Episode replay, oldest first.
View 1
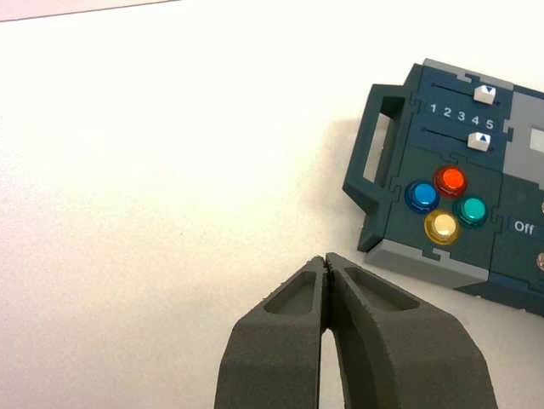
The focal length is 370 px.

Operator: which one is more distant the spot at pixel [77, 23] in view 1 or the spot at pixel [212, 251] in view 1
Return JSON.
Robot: {"estimate": "spot at pixel [77, 23] in view 1"}
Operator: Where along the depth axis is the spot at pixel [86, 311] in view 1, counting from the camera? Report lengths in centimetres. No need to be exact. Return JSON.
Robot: {"estimate_cm": 40}
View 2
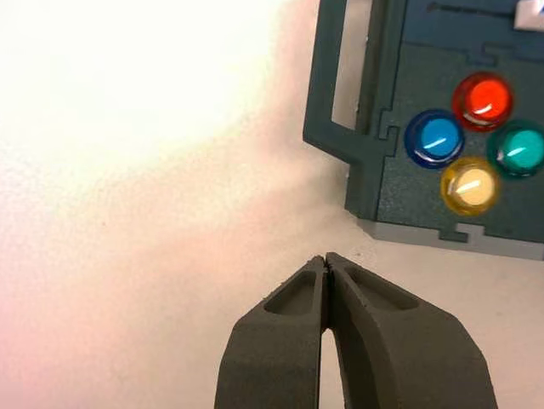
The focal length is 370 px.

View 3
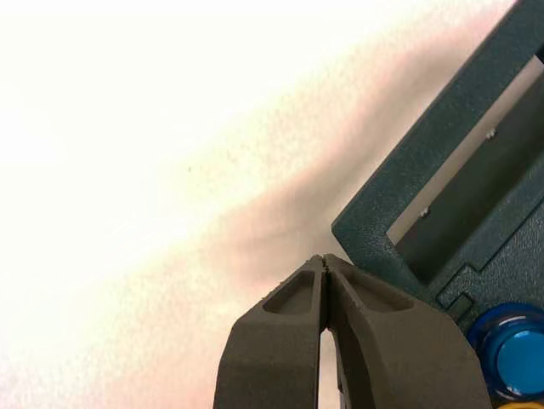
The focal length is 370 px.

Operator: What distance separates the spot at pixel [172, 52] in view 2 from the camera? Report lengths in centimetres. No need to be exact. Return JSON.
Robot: {"estimate_cm": 30}
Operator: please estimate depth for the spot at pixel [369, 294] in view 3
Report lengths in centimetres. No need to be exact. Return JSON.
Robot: {"estimate_cm": 10}
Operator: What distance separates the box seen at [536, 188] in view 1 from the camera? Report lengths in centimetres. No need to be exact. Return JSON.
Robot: {"estimate_cm": 34}
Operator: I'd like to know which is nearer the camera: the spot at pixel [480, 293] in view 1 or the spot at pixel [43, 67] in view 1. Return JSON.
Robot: {"estimate": "spot at pixel [480, 293] in view 1"}
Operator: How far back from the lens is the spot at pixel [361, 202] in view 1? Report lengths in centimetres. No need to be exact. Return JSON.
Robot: {"estimate_cm": 36}
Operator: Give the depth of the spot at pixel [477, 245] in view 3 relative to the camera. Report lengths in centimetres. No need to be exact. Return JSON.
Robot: {"estimate_cm": 12}
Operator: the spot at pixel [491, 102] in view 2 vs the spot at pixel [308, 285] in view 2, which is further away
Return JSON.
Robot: {"estimate": "spot at pixel [491, 102] in view 2"}
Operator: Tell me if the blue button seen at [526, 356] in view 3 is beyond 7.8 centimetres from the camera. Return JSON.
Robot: {"estimate": true}
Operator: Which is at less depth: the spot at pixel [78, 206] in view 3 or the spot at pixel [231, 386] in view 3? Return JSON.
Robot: {"estimate": "spot at pixel [231, 386] in view 3"}
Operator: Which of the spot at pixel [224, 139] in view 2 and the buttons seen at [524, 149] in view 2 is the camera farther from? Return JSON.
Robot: {"estimate": "spot at pixel [224, 139] in view 2"}
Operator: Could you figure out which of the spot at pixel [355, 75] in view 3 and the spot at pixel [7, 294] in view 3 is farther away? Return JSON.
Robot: {"estimate": "spot at pixel [7, 294] in view 3"}
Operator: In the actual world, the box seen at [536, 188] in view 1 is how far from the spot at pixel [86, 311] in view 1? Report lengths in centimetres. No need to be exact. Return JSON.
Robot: {"estimate_cm": 47}
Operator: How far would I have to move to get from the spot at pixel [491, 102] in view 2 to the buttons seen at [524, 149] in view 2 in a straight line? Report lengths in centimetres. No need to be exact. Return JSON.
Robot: {"estimate_cm": 3}
